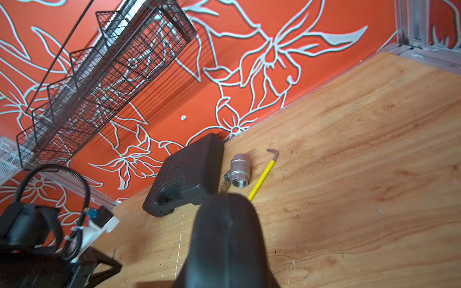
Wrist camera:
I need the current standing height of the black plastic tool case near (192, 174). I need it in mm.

Around 68 millimeters

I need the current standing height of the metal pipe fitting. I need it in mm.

Around 46 millimeters

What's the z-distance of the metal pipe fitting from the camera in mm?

Around 345 millimeters

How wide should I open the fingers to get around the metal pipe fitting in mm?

Around 44 millimeters

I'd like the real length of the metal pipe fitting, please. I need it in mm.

Around 71 millimeters

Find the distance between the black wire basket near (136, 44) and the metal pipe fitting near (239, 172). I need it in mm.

Around 392 millimeters

